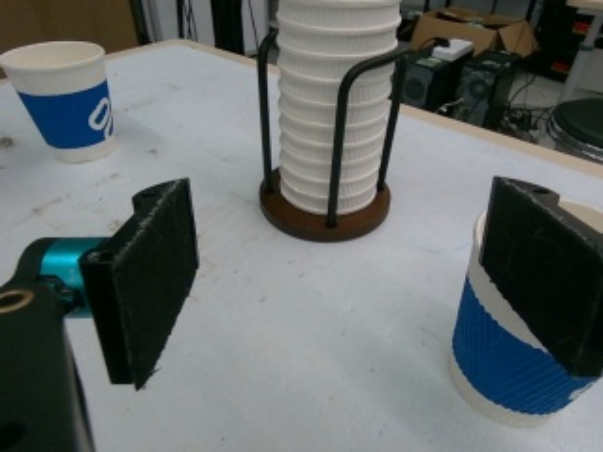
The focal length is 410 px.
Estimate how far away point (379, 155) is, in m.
0.305
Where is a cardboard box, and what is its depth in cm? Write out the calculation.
Pixel: (494, 32)
Opposite edges: (416, 26), (534, 36)
Size in pixels = √((534 - 416)² + (36 - 26)²) = 118 px
Physical size ≈ 68.5 cm
Depth = focal length · physical size / size in pixels = 410 · 68.5 / 118 = 238.0 cm
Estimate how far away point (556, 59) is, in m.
2.420
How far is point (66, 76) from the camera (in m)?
0.333
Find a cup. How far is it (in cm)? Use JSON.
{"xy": [55, 72], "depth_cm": 32.8}
